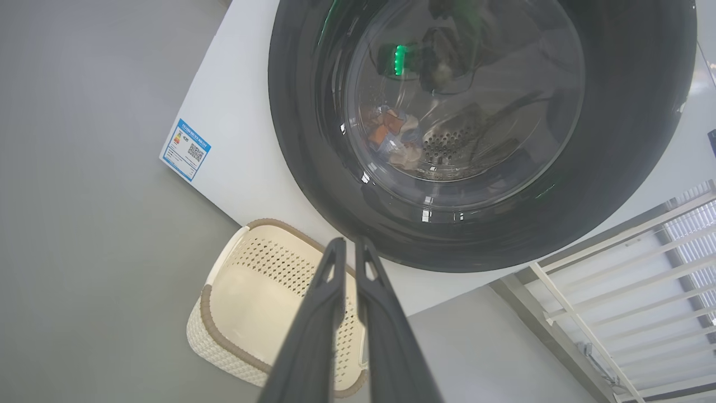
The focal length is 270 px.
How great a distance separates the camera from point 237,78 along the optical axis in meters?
0.398

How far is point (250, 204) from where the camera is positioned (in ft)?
1.724

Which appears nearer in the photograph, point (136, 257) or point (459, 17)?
point (459, 17)

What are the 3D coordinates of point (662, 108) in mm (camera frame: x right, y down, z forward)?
(321, -114, 272)

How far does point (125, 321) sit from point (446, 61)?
559 mm

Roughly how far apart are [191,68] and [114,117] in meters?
0.311

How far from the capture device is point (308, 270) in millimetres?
558

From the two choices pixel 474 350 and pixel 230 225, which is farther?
pixel 474 350

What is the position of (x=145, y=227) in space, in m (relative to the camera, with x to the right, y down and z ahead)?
(-0.367, 0.020, 0.457)

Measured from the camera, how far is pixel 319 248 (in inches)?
20.66

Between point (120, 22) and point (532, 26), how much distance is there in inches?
36.19

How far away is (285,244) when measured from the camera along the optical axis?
1.704ft

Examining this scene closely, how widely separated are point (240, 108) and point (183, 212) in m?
0.241

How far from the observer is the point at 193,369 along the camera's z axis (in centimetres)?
39.7

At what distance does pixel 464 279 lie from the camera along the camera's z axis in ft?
1.683

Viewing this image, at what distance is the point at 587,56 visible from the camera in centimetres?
28.9
